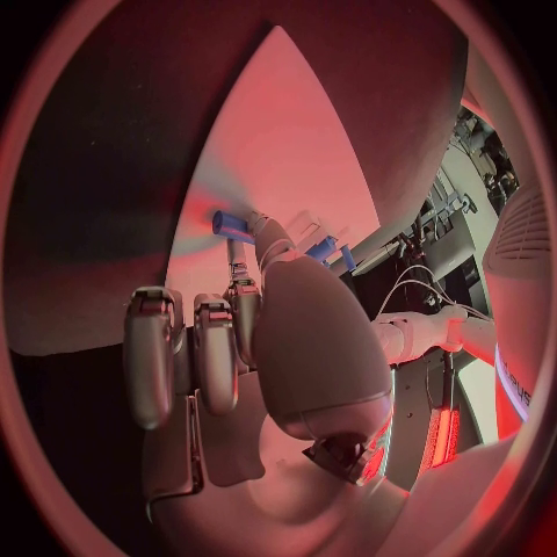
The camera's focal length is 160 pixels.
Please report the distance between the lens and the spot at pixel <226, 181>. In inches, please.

3.4 inches, roughly.

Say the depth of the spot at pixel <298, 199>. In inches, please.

That's 5.1 inches.

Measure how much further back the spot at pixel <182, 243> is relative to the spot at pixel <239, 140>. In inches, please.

Approximately 1.7 inches.

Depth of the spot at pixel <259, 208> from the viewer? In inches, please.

The spot at pixel <259, 208> sits about 4.8 inches away.

